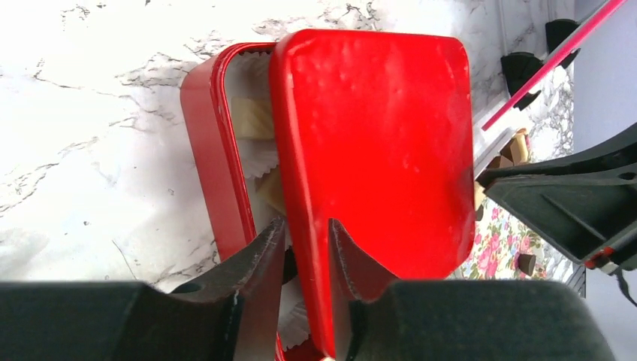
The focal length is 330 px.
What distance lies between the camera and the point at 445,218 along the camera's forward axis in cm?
24.5

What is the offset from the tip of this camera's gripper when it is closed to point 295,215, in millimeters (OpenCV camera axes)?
(-6, -3, 13)

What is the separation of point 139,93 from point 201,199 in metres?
0.069

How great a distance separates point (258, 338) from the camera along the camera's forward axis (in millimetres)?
82

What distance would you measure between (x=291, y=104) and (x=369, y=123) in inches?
2.09

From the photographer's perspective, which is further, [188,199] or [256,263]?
[188,199]

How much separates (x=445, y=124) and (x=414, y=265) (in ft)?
0.339

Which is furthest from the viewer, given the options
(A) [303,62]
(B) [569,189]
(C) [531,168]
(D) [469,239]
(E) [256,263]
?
(D) [469,239]

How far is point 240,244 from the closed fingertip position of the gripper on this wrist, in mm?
42

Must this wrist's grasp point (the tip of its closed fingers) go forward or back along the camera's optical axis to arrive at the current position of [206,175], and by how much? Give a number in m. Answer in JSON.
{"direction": "forward", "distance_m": 0.034}

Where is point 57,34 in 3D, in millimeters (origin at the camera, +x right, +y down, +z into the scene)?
(-124, -70, 152)

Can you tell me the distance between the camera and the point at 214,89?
0.142m

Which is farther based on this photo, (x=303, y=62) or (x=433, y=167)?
(x=433, y=167)

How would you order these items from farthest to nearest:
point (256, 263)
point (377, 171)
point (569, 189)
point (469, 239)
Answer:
point (469, 239) → point (569, 189) → point (377, 171) → point (256, 263)

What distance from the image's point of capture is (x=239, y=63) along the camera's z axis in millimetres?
200

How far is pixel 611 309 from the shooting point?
2.347ft

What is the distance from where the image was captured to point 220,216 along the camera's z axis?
186 millimetres

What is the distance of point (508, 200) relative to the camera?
0.231 meters

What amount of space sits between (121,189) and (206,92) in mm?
76

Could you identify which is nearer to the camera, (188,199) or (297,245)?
(297,245)

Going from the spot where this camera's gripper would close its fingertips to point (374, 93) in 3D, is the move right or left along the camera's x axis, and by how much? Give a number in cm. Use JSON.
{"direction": "right", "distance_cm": 3.7}

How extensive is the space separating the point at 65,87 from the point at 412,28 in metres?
0.275

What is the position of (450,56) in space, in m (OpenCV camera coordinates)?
(0.092, -0.092, 0.232)

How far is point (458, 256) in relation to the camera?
26.1 centimetres

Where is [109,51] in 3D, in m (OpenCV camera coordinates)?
(-0.108, -0.068, 0.164)

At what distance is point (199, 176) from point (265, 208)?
45 millimetres

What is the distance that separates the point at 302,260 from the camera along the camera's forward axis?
6.64 inches
